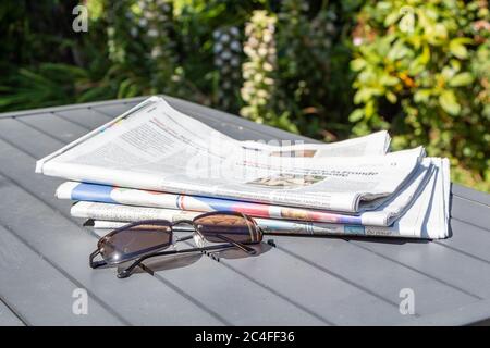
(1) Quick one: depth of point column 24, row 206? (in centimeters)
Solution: About 115.8 cm.
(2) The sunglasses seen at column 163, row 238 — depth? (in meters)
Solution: About 1.030 m.
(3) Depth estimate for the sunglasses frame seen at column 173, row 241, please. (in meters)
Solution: About 1.038 m.
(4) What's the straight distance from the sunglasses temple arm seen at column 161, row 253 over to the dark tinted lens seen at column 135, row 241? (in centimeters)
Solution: About 2.3 cm.
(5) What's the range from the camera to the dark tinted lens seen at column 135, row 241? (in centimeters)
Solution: About 101.8 cm.
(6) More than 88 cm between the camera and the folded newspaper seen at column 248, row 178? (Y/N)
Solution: Y.
